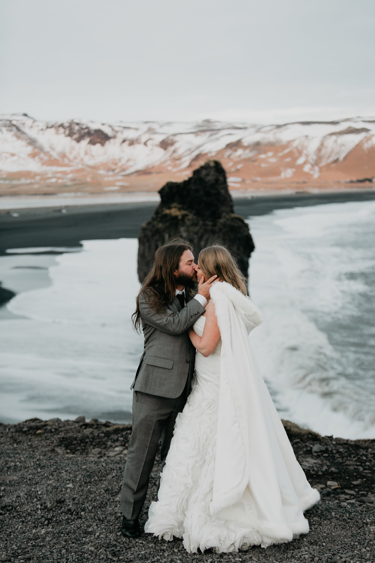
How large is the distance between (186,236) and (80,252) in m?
16.8

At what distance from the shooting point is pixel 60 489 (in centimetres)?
392

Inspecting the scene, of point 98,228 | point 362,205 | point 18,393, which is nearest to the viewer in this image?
point 18,393

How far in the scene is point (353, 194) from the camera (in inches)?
1494

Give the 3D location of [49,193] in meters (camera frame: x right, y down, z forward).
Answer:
(-9.17, -5.81, 29.52)

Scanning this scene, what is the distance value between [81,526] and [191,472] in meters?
1.06

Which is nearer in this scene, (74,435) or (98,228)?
(74,435)

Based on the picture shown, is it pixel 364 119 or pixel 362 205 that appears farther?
pixel 362 205

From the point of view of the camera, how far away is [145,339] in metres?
2.98

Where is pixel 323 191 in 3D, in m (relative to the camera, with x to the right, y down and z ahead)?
(11.82, -7.87, 38.78)

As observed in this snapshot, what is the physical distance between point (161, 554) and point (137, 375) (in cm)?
107

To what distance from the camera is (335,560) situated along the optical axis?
2553mm

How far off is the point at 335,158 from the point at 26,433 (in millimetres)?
36077

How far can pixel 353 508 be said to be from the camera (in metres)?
3.53

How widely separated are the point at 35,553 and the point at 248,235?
1136 cm

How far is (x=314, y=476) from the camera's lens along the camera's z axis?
14.7 feet

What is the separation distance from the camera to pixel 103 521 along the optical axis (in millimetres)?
3281

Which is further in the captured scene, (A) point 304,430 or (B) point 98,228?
(B) point 98,228

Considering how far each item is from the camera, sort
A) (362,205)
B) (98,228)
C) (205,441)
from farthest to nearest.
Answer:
(362,205), (98,228), (205,441)

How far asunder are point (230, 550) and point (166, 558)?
0.38m

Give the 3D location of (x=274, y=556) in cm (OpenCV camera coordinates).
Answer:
(50, 160, 259)

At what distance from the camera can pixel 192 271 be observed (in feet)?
9.61

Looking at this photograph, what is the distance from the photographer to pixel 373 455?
502cm
